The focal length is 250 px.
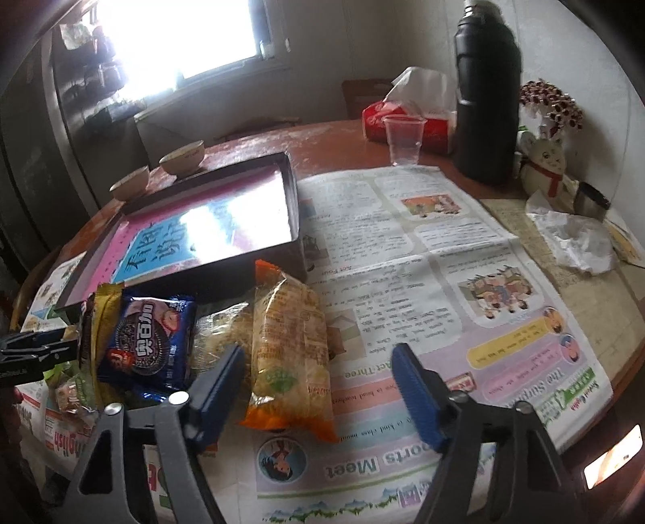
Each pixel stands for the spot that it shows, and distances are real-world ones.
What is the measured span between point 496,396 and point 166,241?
33.9 cm

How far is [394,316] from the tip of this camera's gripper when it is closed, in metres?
0.058

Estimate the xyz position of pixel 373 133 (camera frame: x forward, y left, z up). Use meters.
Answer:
(0.417, -0.106, 0.292)

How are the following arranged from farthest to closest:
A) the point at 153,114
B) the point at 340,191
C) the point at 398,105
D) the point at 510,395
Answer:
the point at 153,114
the point at 398,105
the point at 340,191
the point at 510,395

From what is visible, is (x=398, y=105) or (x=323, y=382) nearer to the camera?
(x=323, y=382)

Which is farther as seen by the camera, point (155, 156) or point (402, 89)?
point (155, 156)

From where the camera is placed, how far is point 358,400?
0.406ft

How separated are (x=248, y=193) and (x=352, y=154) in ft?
0.671

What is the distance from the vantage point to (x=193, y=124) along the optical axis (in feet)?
3.381

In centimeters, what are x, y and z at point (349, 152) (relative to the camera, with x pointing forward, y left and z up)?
(40.0, -5.3, 23.3)

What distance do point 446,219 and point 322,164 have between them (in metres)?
0.227

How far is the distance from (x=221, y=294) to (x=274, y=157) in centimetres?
22.8

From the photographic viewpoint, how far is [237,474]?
0.322 feet

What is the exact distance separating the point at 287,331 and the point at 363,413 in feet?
0.198

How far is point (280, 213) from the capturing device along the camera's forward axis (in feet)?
0.800

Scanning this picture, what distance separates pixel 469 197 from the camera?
0.826ft

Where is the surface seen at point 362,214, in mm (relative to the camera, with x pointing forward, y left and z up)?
(245, -44, 69)

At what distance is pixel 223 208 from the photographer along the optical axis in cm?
27.7

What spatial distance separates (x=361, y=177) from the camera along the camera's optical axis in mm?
309

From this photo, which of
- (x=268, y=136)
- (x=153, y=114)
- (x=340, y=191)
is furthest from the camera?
(x=153, y=114)

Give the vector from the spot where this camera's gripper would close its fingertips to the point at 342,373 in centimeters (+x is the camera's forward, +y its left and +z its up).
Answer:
(0.7, -1.2, -1.7)

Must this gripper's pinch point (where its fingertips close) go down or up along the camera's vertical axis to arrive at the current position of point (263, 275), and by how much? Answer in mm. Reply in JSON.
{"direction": "up", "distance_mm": 40}

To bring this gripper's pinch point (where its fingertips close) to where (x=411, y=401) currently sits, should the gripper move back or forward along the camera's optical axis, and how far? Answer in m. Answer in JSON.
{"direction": "back", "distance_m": 0.047}

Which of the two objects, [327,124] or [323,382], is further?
[327,124]

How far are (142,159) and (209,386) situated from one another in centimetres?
152.2

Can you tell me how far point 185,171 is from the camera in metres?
0.451

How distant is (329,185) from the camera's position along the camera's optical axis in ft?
0.969
